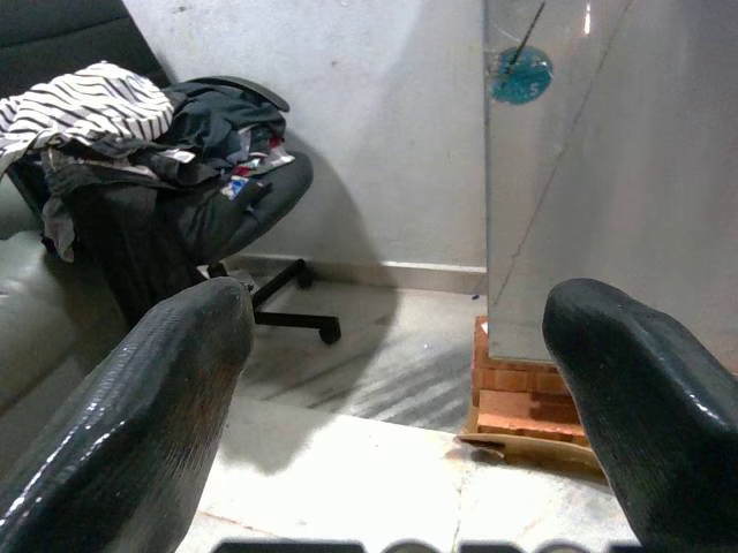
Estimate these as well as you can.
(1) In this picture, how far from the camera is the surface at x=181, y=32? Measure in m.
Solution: about 1.20 metres
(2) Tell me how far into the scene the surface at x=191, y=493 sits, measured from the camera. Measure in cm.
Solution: about 7 centimetres
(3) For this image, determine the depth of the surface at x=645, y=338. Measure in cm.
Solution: about 7 centimetres
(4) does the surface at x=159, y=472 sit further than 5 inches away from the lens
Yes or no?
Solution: no
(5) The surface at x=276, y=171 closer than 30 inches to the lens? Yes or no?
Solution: no
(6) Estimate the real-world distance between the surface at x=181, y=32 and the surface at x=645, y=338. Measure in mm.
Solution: about 1412 millimetres
